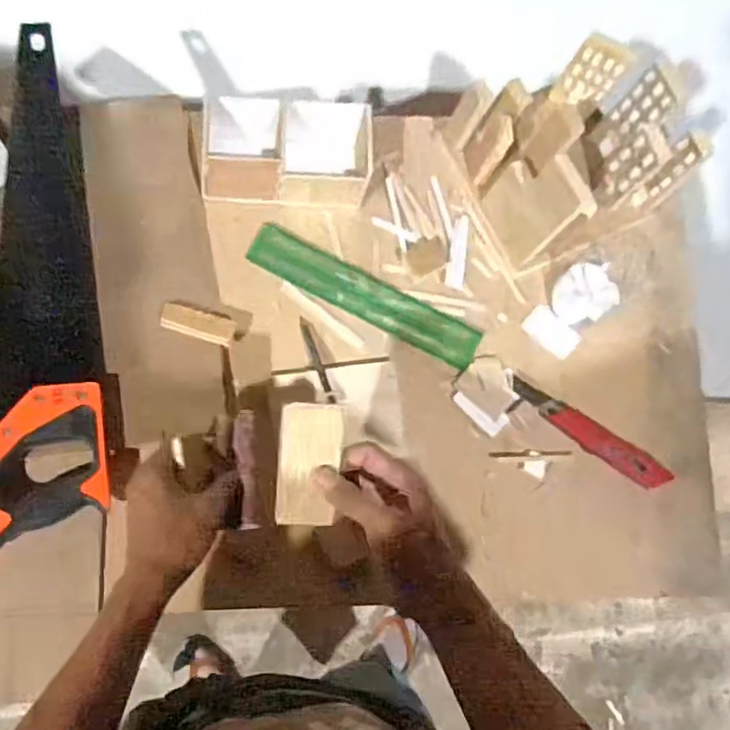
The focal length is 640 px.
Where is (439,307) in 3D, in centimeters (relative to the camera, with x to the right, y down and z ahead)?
(6.7, -4.7, 70.2)

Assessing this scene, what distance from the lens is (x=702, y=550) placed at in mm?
701

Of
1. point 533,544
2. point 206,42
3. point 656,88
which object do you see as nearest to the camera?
point 533,544

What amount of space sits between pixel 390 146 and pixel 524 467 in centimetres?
36.6

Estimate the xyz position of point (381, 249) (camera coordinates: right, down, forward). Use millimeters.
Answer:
(8, -108, 718)

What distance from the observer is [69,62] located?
0.952 metres

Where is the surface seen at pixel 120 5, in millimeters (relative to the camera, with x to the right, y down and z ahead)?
(-348, -476, 960)

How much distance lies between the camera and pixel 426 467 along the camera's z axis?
646 millimetres

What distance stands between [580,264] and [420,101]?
20.29 inches

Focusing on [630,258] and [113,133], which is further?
[630,258]

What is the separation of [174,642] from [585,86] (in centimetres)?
104.7

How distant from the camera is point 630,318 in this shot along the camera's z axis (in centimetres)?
75.4

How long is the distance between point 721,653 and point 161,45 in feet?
5.089

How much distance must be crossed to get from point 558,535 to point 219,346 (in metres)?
0.387

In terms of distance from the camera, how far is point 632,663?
1.362 meters

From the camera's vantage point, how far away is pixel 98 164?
659 mm

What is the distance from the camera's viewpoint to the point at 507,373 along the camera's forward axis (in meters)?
0.693

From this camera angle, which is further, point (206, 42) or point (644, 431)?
point (206, 42)

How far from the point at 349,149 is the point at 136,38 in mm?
458

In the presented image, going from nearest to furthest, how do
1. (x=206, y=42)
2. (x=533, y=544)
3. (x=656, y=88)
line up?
1. (x=533, y=544)
2. (x=656, y=88)
3. (x=206, y=42)

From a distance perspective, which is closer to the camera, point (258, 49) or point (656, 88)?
point (656, 88)

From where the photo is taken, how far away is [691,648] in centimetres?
140.1

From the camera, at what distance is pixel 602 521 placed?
2.227 feet
